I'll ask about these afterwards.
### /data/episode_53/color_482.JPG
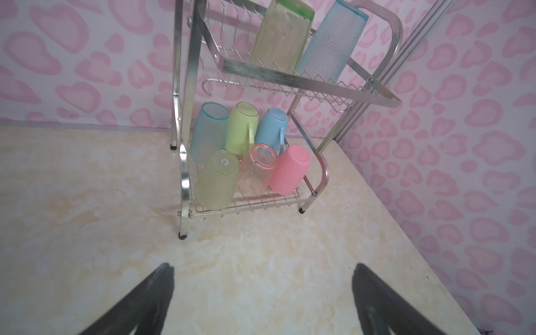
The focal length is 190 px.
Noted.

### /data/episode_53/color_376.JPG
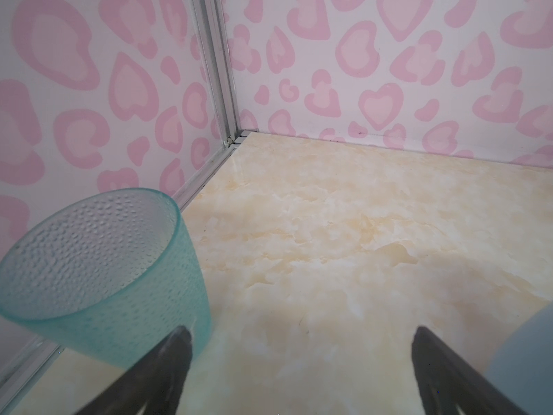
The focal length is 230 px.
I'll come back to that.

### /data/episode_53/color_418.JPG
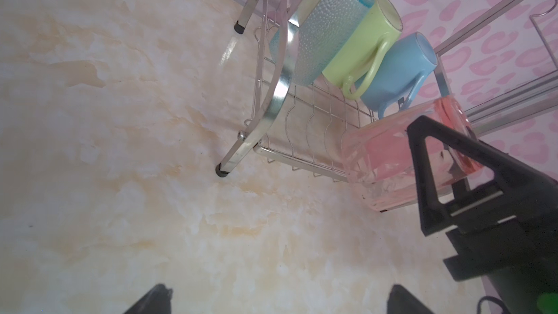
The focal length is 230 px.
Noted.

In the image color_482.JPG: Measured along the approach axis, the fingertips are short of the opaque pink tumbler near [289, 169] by 303 millimetres.
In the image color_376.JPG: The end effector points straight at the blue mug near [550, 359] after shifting 113 millimetres right and 14 millimetres down.
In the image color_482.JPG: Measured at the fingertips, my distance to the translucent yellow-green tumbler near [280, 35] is 291 millimetres.
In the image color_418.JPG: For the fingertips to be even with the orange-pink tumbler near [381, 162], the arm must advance 121 millimetres.
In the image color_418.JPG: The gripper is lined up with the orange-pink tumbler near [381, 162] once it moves 96 millimetres right and 1 millimetre up.
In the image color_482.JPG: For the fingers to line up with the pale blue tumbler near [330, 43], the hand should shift 118 millimetres right.
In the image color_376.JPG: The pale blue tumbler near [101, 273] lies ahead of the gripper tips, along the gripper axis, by 62 millimetres.
